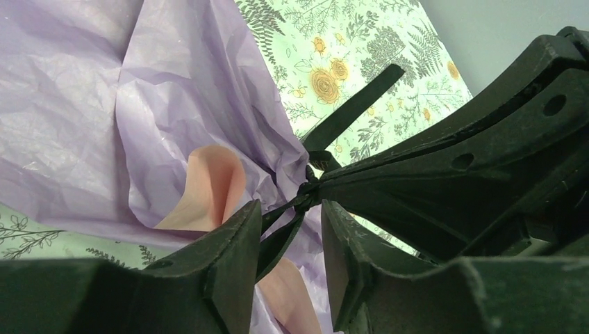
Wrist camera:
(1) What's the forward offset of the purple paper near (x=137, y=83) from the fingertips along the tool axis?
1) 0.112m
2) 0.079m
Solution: 2)
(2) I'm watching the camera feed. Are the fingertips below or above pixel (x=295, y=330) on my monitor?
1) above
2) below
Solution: 1)
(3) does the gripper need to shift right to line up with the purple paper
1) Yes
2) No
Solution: 2)
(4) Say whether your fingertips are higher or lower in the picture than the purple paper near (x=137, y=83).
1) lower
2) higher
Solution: 1)
